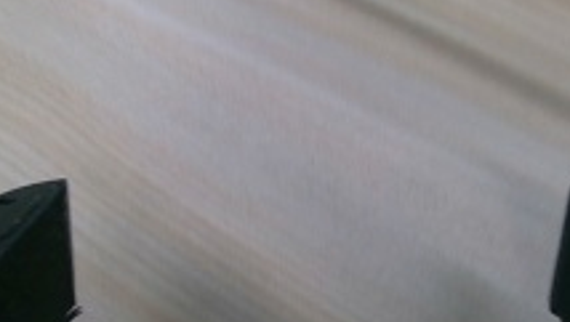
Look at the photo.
**Could you check which is nearer to the camera, the surface at (339, 235) or the surface at (62, 267)?**
The surface at (62, 267).

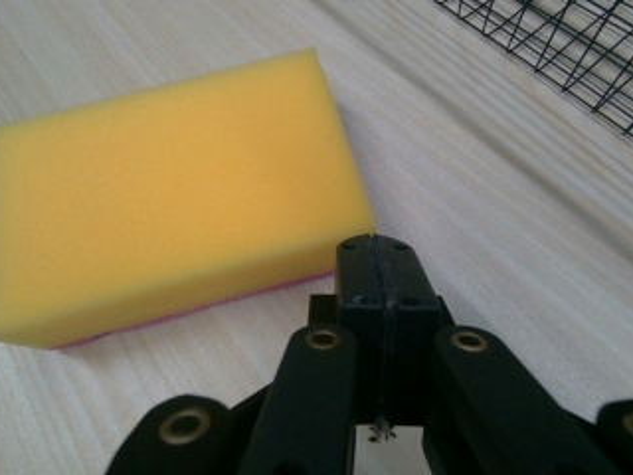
**Could you check which is nearer to the camera, the surface at (256, 242) or the surface at (220, 24)?**
The surface at (256, 242).

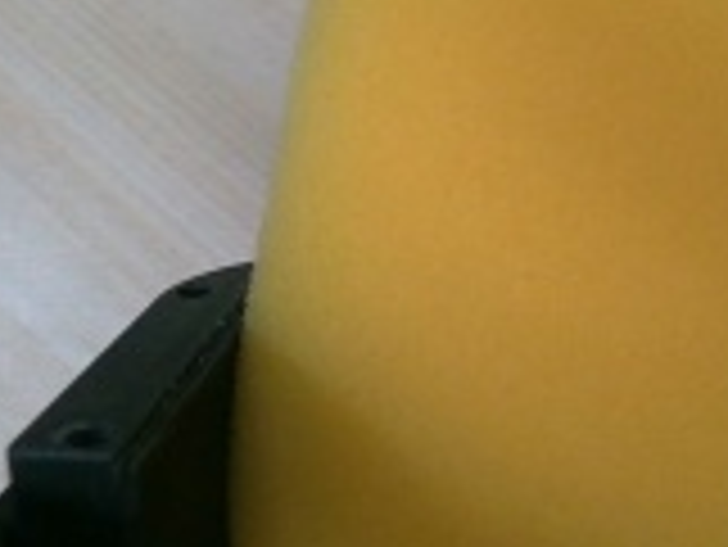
**Could you check which is nearer to the camera, the surface at (88, 192) or the surface at (296, 296)?**
The surface at (296, 296).

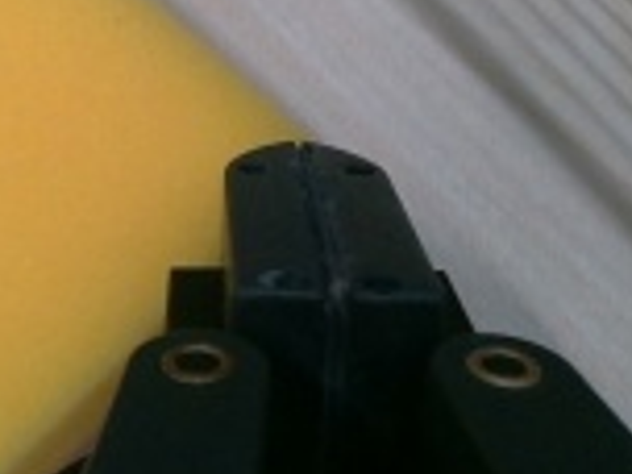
**Could you check which is nearer to the camera, the surface at (613, 392) or the surface at (251, 172)?**
The surface at (251, 172).

